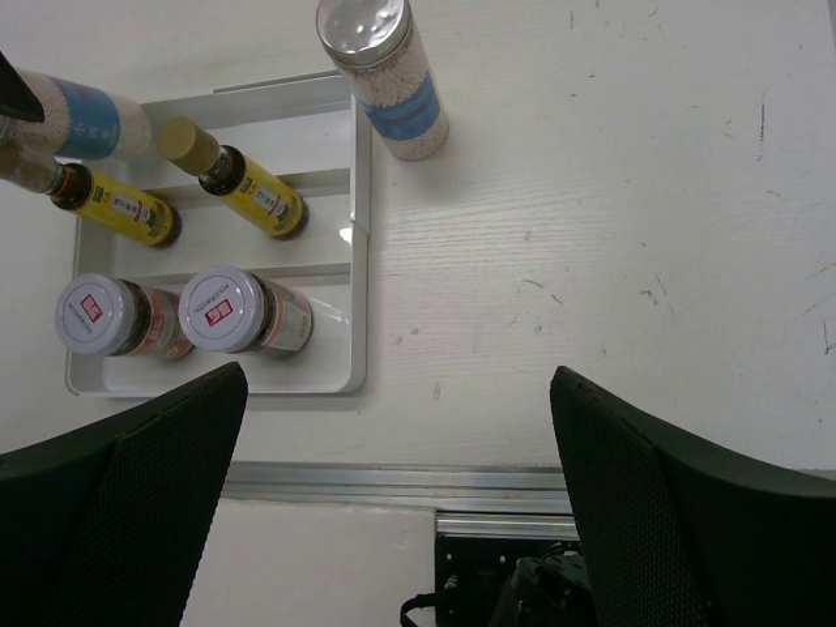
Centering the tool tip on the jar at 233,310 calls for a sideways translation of 12.1cm left.
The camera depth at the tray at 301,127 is 46.5cm.
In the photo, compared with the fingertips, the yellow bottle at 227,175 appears higher.
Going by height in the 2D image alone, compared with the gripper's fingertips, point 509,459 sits lower.
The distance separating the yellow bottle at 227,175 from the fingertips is 25.9cm.
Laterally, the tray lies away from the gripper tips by 10.3cm left.
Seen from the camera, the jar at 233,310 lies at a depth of 34.8cm.
